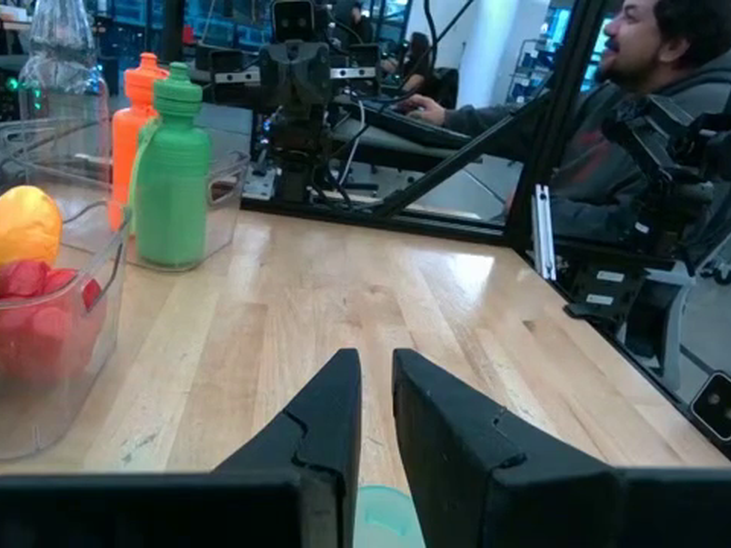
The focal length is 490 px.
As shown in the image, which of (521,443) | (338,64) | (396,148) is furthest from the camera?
(396,148)

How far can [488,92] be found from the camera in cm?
509.0

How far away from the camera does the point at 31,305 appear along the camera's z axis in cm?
23.4

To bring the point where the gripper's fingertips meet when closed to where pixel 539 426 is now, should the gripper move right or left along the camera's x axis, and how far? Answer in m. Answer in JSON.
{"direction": "right", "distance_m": 0.134}

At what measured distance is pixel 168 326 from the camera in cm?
41.5

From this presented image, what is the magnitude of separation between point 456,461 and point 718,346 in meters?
3.278

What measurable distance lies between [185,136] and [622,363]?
49.3 centimetres

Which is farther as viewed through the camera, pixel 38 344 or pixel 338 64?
pixel 338 64

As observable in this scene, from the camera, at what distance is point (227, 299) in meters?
0.480

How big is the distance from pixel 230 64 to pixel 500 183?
508 mm

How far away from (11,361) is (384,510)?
0.225 metres

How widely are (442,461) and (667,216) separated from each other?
871 millimetres

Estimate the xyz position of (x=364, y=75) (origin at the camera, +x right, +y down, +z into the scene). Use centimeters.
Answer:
(-0.2, -21.7, 54.2)

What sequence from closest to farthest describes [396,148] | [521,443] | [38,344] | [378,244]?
[521,443] → [38,344] → [378,244] → [396,148]

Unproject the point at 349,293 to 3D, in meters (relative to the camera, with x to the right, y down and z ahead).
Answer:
(-0.019, 0.021, 0.544)

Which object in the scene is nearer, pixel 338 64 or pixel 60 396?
pixel 60 396

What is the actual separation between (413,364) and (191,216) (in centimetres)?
44.4

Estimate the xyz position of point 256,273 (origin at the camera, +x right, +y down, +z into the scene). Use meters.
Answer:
(-0.122, -0.001, 0.542)

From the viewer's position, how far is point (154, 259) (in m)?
0.500

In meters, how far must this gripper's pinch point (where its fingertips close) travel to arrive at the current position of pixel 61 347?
0.231

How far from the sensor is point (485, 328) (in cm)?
53.2

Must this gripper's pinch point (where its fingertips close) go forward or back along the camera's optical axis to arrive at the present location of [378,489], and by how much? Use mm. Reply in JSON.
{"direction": "forward", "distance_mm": 194}

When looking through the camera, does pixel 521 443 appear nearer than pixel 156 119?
Yes

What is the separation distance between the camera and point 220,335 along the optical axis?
419 millimetres

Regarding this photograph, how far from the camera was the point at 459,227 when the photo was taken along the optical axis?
0.797m

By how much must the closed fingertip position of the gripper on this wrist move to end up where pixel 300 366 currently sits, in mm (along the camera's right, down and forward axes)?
(-56, 56, 293)

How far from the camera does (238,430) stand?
32.3cm
